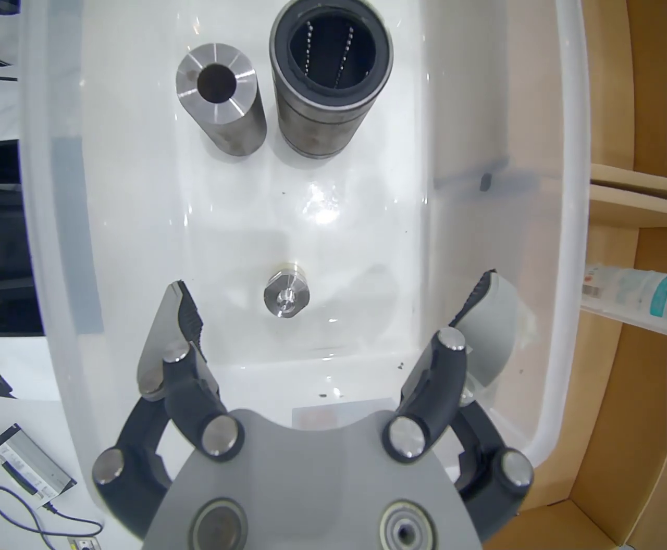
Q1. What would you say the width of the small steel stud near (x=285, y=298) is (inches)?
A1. 1.0 inches

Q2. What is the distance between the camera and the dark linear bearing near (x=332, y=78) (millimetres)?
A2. 129 millimetres

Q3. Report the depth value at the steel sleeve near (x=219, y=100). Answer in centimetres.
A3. 12.1 centimetres

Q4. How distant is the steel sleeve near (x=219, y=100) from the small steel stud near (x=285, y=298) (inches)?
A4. 4.2 inches

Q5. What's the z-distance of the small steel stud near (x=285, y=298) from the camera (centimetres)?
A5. 13.3 centimetres

